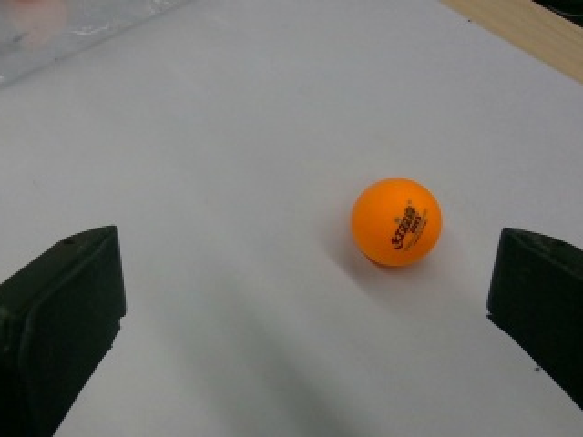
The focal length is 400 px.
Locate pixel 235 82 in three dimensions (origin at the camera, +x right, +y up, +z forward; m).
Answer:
(-0.035, 0.084, 0.245)

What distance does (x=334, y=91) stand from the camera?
24.7 centimetres

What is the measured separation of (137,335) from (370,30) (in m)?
0.245

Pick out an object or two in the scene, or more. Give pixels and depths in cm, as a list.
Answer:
- orange ball [396, 221]: 16.5 cm

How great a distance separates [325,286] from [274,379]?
0.155ft

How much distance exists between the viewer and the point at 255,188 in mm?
209

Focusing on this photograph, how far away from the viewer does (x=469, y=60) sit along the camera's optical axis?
0.883 feet

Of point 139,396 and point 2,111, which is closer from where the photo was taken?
point 139,396

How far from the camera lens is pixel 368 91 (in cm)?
24.9

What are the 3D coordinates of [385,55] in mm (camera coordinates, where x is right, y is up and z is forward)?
(62, 109, 266)

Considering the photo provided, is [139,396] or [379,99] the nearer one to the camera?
[139,396]

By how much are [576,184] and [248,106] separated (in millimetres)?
191

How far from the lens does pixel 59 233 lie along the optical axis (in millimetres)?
188

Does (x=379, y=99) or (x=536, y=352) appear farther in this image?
(x=379, y=99)

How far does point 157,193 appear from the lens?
0.667ft

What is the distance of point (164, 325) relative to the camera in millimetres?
172

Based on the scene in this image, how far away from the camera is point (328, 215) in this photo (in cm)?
20.5

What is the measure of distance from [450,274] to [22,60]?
0.282m
